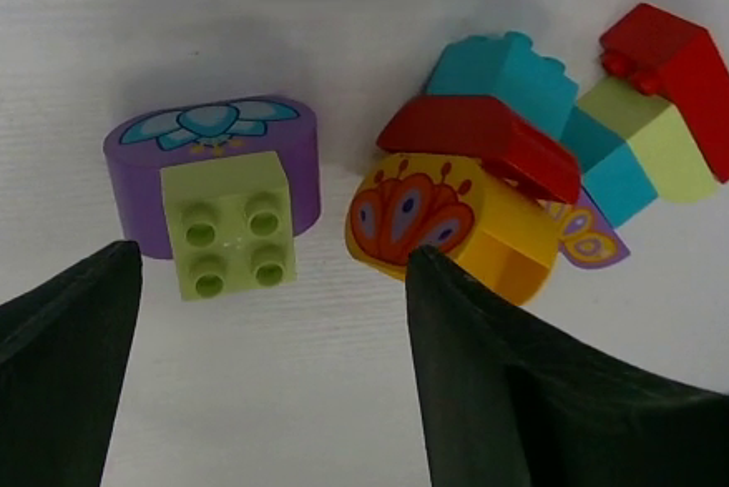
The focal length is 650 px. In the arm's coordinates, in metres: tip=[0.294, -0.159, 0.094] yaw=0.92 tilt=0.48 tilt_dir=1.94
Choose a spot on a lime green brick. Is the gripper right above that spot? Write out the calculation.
Lime green brick: pixel (226, 206)
Going straight down, the gripper lands at: (254, 223)
Error right in the image ≈ -0.007 m
Error up in the image ≈ 0.004 m
Image right, in the arm's axes = (cos(yaw), sin(yaw)) = (cos(0.92), sin(0.92)) = (0.606, 0.796)
Image up, in the arm's axes = (-sin(yaw), cos(yaw)) = (-0.796, 0.606)
Move = error right × image right + error up × image up = -0.007 × (0.606, 0.796) + 0.004 × (-0.796, 0.606) = (-0.007, -0.003) m
New position = tip + move = (0.294, -0.159) + (-0.007, -0.003) = (0.287, -0.162) m
Distance to move = √((-0.007)² + (-0.003)²) = 0.008 m
Lined up (within 0.02 m)? 0.008 < 0.02, so yes
